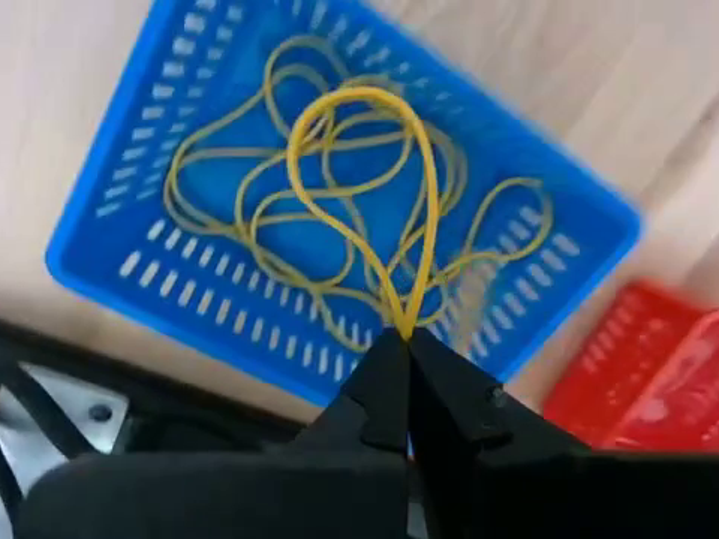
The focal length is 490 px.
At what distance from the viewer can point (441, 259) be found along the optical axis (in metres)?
0.209

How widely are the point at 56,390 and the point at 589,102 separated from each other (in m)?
0.245

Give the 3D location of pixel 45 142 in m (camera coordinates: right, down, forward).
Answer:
(-0.118, -0.048, 0.181)

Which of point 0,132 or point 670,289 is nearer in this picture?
point 0,132

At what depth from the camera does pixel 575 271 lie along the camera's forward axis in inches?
6.46

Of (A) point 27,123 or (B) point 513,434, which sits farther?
(A) point 27,123

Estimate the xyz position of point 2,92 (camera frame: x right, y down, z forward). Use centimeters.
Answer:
(-12.9, -6.4, 17.3)

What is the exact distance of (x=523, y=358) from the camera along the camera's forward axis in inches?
6.66

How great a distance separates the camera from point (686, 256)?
225 mm

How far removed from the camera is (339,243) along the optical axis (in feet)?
0.671

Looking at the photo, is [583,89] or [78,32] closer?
[78,32]

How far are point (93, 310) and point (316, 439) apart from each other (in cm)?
18.8

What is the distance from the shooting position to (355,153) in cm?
19.0

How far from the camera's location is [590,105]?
0.192m

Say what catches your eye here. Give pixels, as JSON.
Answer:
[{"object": "thin yellow rubber band", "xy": [360, 196]}]

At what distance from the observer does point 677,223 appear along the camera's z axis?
21.7cm

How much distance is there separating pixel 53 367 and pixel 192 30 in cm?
15.1

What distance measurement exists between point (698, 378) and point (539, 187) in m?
0.159
